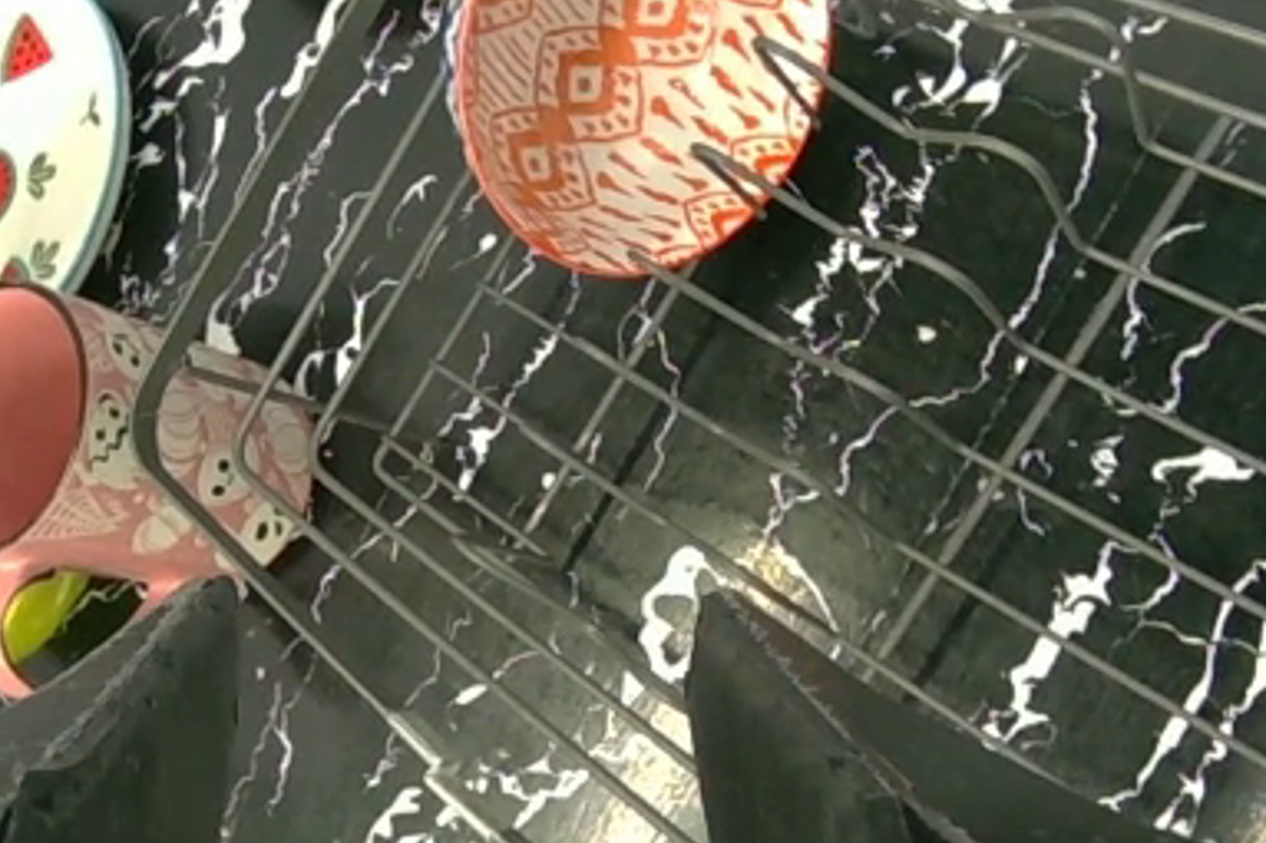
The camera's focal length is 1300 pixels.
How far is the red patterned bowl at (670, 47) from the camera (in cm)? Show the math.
True size: about 10.5 cm
Edges: (457, 47), (828, 47)
Size in the image = 828 - 457 = 371 px
Distance from the camera = focal length * true size / size in the image = 1300 * 10.5 / 371 = 36.8 cm
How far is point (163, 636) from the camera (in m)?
0.12
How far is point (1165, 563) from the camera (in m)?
0.33
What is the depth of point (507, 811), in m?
0.41
